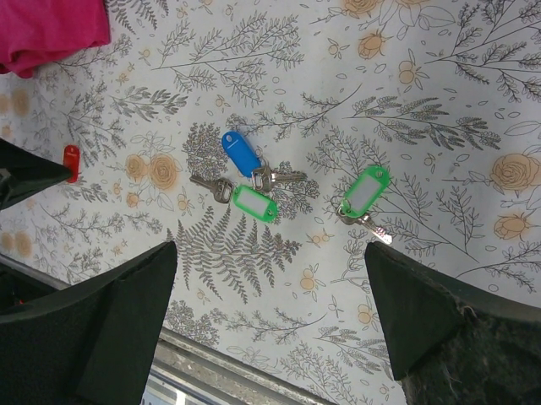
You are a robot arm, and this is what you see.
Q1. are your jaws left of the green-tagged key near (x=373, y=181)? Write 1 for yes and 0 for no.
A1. 1

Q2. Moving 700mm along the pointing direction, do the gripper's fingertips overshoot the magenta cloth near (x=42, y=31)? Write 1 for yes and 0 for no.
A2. 1

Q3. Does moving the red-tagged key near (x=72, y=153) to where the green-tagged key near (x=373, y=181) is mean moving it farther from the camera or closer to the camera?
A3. closer

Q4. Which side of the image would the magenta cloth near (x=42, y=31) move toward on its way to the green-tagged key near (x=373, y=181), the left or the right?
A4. right

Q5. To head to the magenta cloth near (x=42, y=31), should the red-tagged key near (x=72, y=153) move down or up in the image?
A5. up

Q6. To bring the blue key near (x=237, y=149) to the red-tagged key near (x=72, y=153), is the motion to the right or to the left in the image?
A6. left

